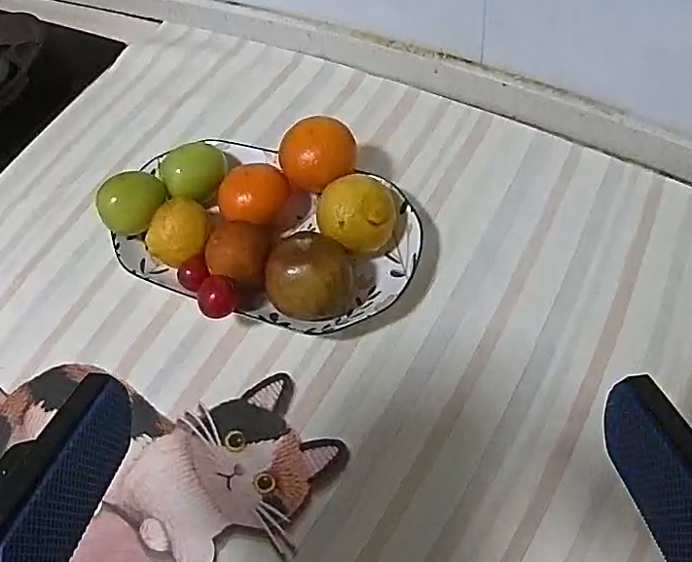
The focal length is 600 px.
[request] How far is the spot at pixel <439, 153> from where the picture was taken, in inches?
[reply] 21.8 in
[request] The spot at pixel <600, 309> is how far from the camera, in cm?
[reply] 45.2 cm
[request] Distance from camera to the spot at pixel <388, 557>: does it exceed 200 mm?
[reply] yep
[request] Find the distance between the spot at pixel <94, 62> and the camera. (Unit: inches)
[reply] 27.1 in
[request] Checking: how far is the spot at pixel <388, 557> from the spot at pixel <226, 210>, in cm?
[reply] 29.6 cm
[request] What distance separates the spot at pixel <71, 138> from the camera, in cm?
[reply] 61.9 cm
